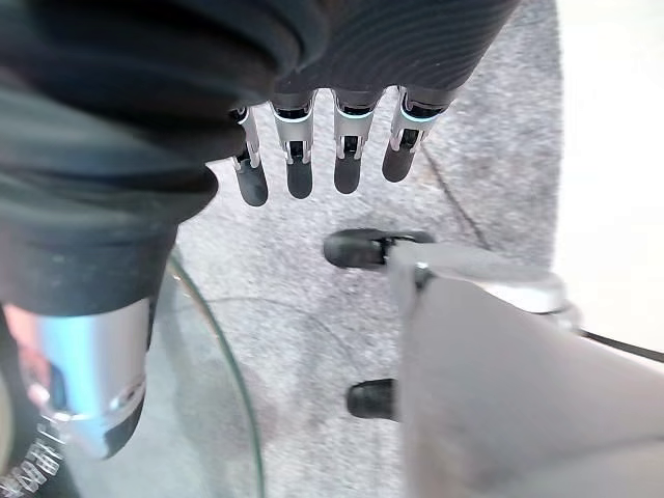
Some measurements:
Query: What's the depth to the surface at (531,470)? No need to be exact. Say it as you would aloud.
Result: ten centimetres
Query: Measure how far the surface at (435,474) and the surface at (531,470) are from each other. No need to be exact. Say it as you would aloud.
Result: three centimetres
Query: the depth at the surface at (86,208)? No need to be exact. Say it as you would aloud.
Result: four centimetres
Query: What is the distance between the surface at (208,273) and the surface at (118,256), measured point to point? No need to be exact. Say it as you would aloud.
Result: sixty-five centimetres
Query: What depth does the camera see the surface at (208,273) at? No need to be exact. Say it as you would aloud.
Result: sixty-eight centimetres
